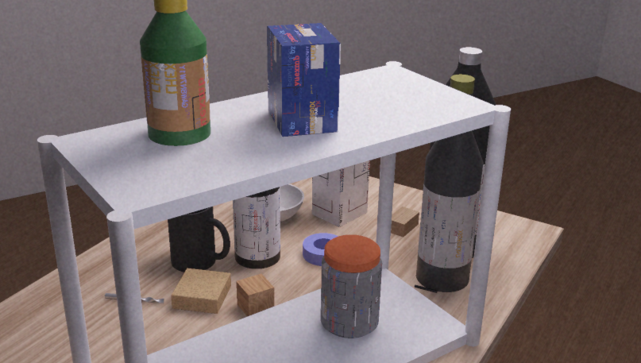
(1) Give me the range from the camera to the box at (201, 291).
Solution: The image puts the box at (201, 291) at a depth of 41.1 inches.
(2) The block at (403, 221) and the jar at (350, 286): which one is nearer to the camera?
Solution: Between the block at (403, 221) and the jar at (350, 286), the one closer to the camera is the jar.
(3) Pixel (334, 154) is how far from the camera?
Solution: The scene depth at pixel (334, 154) is 29.0 inches.
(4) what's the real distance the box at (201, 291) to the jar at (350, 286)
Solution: The 3D distance between the box at (201, 291) and the jar at (350, 286) comes to 9.0 inches.
